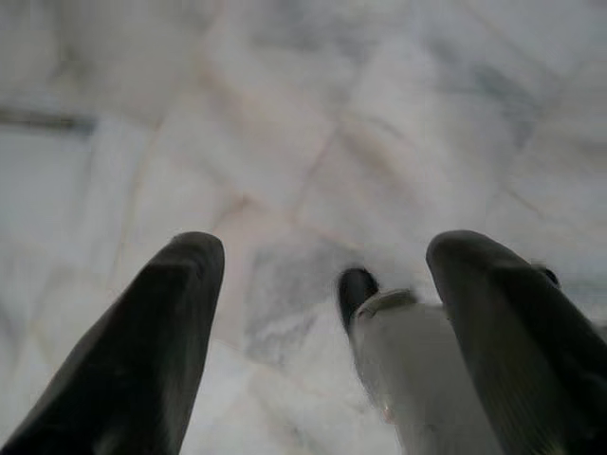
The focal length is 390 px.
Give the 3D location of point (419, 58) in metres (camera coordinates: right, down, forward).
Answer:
(0.179, -0.269, 0.608)

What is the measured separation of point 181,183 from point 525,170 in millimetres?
550

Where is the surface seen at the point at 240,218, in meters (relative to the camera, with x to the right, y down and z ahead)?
(-0.107, -0.017, 0.634)

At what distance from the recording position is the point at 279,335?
0.634 m

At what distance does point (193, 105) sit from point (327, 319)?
1.386 feet

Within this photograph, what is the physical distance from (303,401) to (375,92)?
512mm

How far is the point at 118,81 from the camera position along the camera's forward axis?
2.432 ft

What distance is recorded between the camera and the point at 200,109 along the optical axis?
0.651 m

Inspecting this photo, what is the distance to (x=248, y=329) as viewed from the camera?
63.8 cm

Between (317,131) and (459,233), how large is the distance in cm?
54.5

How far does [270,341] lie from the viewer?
63.6cm

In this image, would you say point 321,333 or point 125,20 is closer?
point 321,333

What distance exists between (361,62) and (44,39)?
696 mm

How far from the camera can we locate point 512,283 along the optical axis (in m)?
0.071

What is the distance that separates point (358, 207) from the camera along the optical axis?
24.39 inches

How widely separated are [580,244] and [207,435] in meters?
0.675

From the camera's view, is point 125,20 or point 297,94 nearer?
point 297,94

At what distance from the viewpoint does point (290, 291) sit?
0.630 m

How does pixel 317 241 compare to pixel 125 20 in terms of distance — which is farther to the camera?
pixel 125 20

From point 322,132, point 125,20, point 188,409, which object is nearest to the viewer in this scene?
point 188,409

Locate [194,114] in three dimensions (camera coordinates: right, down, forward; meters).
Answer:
(-0.187, -0.194, 0.653)

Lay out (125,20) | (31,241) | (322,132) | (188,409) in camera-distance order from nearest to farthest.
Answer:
(188,409) → (322,132) → (31,241) → (125,20)

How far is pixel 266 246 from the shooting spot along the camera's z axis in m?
0.632
